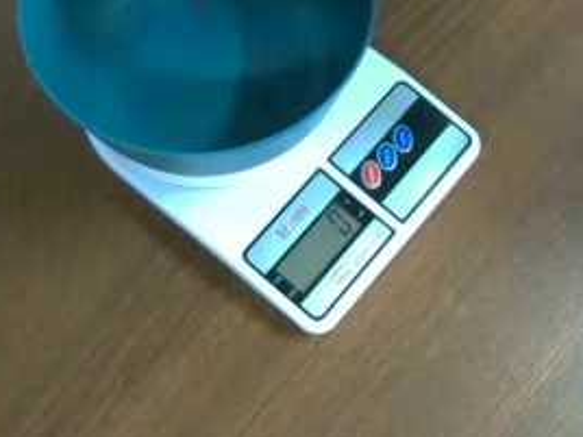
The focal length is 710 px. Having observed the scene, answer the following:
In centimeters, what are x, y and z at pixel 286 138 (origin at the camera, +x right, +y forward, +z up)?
(-0.3, 33.6, 3.7)

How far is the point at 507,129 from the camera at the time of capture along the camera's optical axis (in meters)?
0.435

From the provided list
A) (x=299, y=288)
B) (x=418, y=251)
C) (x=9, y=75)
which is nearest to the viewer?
(x=299, y=288)

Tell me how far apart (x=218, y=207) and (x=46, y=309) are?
0.113 metres

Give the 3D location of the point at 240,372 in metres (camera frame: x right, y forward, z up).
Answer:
(-0.028, 0.381, -0.085)

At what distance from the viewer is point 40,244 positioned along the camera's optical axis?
0.407 metres

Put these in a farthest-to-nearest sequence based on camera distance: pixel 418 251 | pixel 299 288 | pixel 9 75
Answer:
1. pixel 9 75
2. pixel 418 251
3. pixel 299 288

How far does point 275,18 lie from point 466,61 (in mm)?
126

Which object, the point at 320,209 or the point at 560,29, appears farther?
the point at 560,29

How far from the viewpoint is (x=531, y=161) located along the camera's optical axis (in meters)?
0.428

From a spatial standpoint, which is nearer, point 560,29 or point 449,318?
point 449,318

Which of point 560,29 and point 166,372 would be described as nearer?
point 166,372

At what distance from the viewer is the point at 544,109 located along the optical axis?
440 mm

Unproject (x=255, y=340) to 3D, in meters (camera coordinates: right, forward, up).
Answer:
(-0.020, 0.388, -0.068)

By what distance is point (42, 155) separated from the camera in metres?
0.427

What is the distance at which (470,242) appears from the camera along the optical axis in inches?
16.11

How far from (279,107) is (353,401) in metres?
0.165

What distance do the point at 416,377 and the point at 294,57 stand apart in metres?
0.189

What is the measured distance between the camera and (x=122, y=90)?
1.297 ft

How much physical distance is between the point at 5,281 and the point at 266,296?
5.95 inches

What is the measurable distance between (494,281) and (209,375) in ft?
0.555

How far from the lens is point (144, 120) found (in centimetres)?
38.9

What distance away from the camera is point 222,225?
0.388 m
